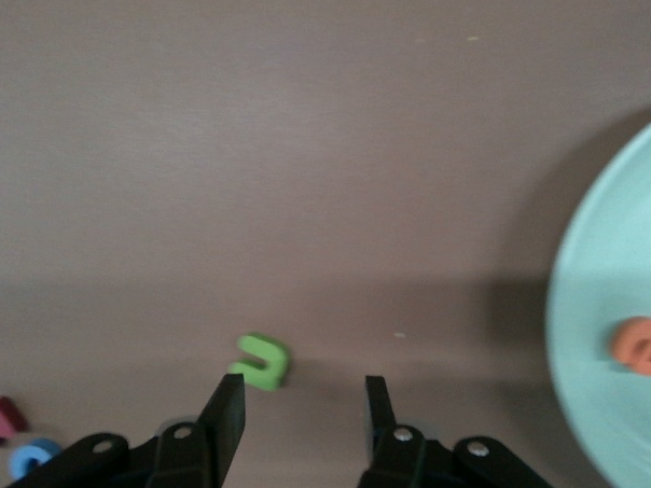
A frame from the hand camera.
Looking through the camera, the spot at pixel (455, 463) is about 10.7 cm away.
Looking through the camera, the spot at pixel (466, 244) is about 19.2 cm away.
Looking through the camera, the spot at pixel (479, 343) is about 19.5 cm away.
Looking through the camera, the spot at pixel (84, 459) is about 10.1 cm away.
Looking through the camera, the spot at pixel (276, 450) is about 21.1 cm away.
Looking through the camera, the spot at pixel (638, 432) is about 18.2 cm away.
